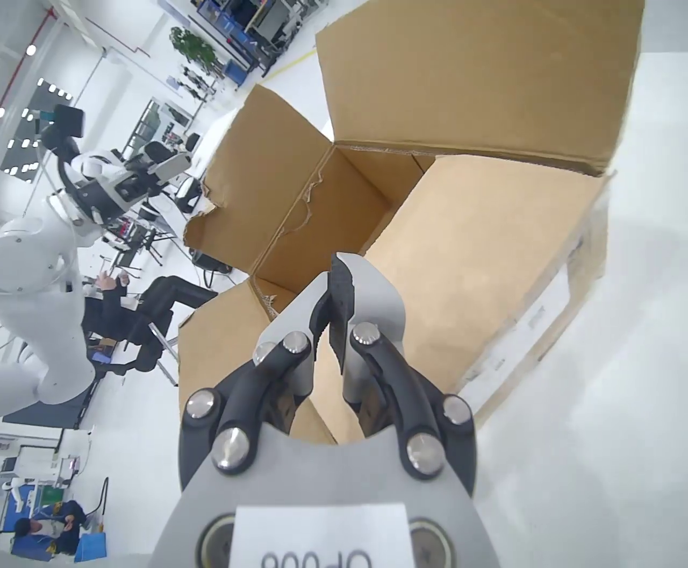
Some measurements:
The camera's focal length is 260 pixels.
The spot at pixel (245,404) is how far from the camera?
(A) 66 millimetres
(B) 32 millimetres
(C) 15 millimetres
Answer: A
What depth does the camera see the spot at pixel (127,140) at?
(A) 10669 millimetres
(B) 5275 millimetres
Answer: B
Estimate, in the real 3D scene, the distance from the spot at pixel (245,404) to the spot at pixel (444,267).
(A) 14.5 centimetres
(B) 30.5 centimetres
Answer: A
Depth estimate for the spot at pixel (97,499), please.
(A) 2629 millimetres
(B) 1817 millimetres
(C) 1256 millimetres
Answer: A
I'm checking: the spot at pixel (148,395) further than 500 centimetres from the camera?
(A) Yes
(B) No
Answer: B
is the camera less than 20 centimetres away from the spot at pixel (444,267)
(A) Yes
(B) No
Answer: A
